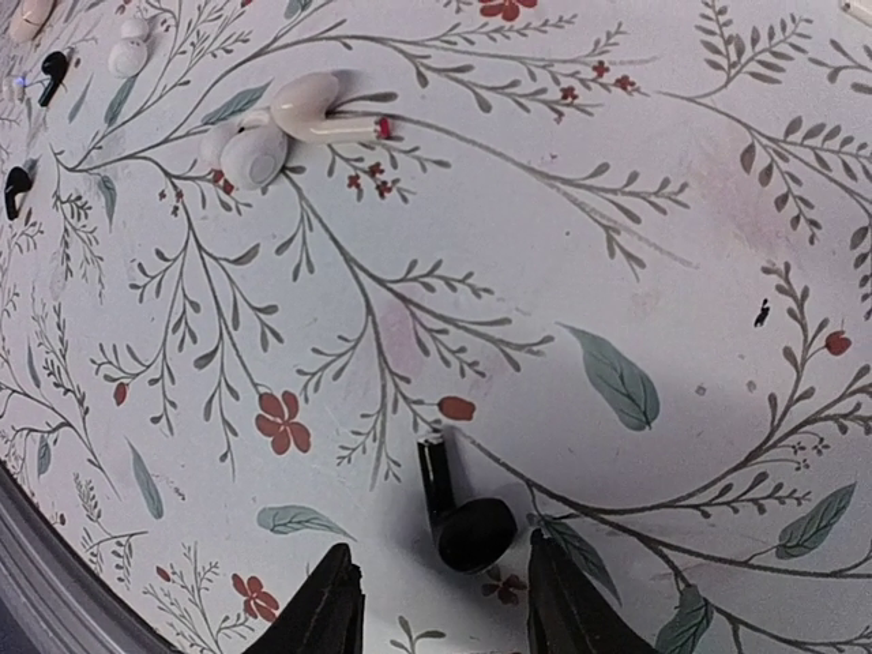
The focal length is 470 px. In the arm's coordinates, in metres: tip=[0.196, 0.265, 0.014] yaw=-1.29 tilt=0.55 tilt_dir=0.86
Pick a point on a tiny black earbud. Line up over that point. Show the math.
Tiny black earbud: pixel (473, 532)
Where the gripper would land: (445, 560)
Offset right in the image ≈ 0.006 m
Offset up in the image ≈ 0.008 m
Image right, in the arm's axes = (cos(yaw), sin(yaw)) = (cos(-1.29), sin(-1.29)) = (0.277, -0.961)
Image up, in the arm's axes = (-sin(yaw), cos(yaw)) = (0.961, 0.277)
Move = offset right × image right + offset up × image up = 0.006 × (0.277, -0.961) + 0.008 × (0.961, 0.277) = (0.009, -0.004) m
Goal = tip + move = (0.196, 0.265) + (0.009, -0.004) = (0.205, 0.261) m
Distance to move = √(0.009² + (-0.004)²) = 0.010 m
Lined up already (within 0.02 m)? 0.010 < 0.02, so yes
